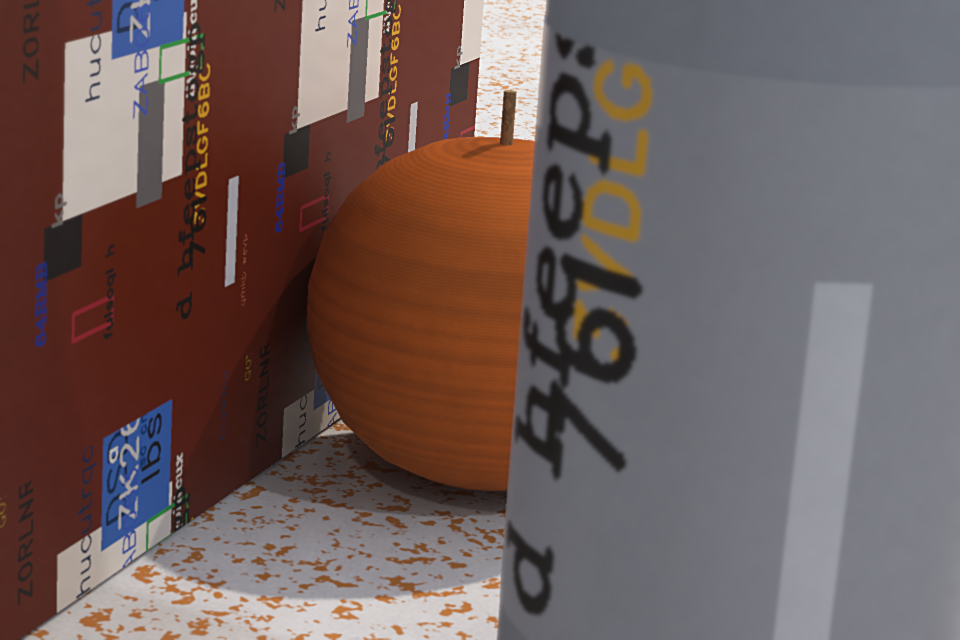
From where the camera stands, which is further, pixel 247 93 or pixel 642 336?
pixel 247 93

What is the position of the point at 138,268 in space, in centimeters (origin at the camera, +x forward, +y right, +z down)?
(37.4, -5.7, -0.9)

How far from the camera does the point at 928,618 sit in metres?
0.268

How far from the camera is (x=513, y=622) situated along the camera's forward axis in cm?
28.2

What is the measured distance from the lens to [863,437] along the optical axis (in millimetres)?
254

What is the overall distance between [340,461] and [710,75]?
21.6 centimetres

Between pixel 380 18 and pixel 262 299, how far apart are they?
6.8 cm

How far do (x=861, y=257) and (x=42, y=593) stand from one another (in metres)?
0.169

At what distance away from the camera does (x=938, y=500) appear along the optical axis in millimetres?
263

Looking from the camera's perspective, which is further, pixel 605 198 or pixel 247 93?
pixel 247 93

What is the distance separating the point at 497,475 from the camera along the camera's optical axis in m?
0.417

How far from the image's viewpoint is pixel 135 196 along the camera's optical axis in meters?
0.369

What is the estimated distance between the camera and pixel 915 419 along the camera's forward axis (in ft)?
0.842

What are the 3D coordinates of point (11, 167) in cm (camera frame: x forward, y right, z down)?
(33.1, -7.0, -2.3)

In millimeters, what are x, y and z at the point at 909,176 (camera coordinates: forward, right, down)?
(246, 47, -16)

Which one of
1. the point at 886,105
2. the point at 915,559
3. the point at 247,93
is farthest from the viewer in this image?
the point at 247,93

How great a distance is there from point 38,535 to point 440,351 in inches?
3.25

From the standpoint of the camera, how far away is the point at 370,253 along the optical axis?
16.13 inches

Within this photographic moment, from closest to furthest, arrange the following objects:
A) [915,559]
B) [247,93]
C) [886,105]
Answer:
[886,105] < [915,559] < [247,93]

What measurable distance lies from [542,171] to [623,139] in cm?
1.8

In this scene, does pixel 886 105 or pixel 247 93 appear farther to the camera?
pixel 247 93

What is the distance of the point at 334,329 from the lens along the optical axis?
1.362ft

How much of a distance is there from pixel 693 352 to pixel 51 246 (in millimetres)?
131
